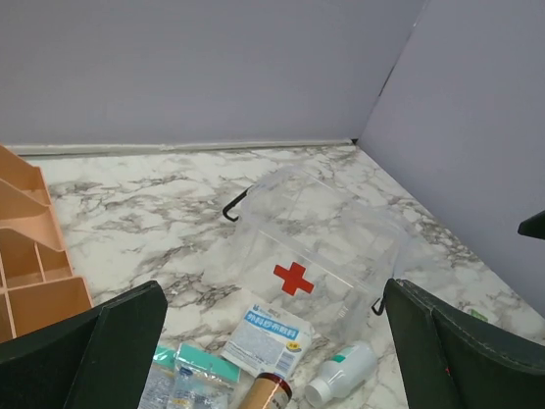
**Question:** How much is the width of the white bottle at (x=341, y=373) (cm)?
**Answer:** 4.6

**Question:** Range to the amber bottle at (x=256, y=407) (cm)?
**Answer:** 38.3

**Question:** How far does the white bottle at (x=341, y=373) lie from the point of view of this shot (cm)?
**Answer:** 45.1

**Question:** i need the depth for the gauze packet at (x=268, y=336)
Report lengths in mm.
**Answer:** 482

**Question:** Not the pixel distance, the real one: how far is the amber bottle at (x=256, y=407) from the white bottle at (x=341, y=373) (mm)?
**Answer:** 116

